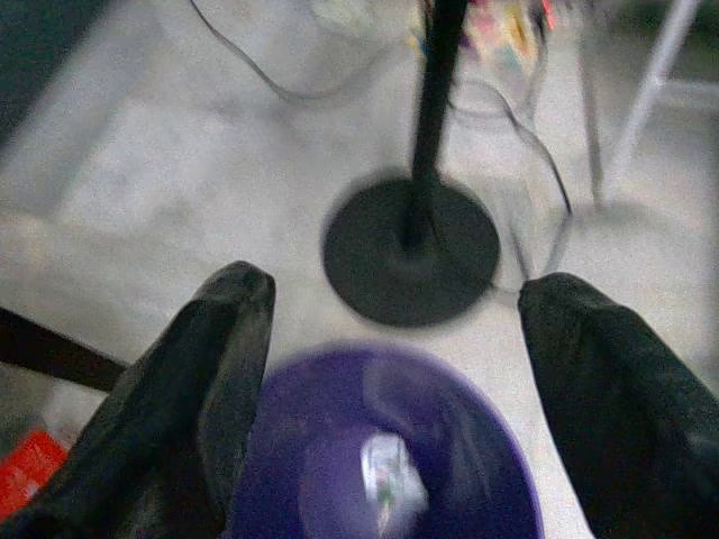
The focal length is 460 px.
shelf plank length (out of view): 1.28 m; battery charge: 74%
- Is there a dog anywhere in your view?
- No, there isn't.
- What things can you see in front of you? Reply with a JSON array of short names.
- ["bin", "crumpled scrap", "round stand base with pole", "cables", "gripper fingers", "red object", "floor"]
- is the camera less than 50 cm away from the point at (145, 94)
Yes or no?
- no
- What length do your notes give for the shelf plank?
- 1.28 m
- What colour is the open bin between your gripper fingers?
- The bin is purple.
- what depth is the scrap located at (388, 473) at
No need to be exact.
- 60 cm
